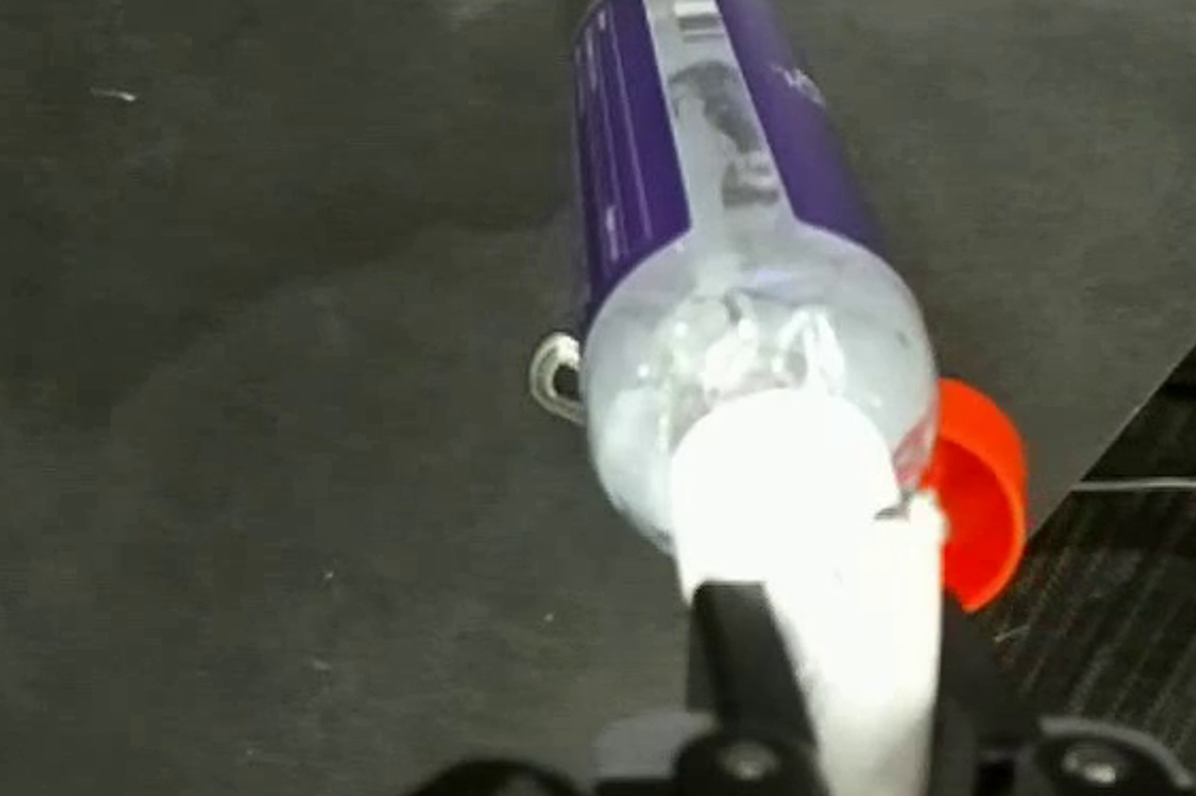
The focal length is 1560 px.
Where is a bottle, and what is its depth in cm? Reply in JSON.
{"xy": [756, 347], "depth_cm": 17.8}
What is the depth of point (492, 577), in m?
0.42
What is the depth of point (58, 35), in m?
0.34
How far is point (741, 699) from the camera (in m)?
0.14
